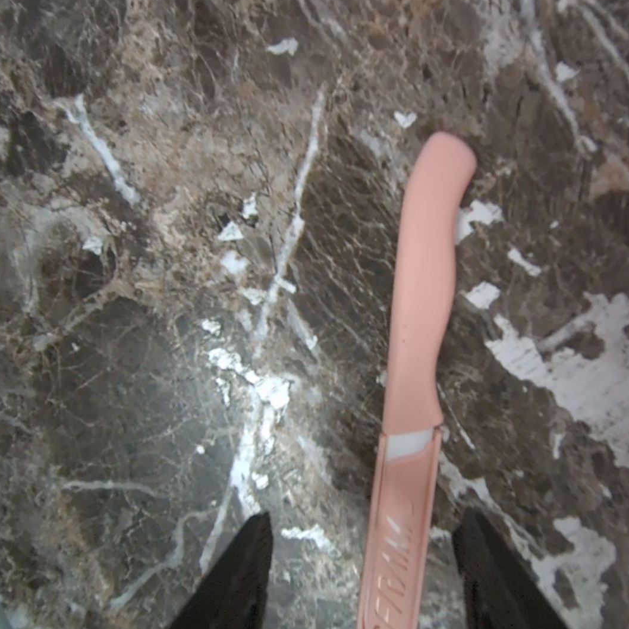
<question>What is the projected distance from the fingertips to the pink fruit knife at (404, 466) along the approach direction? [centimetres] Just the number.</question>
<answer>2.8</answer>
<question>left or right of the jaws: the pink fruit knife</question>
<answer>right</answer>
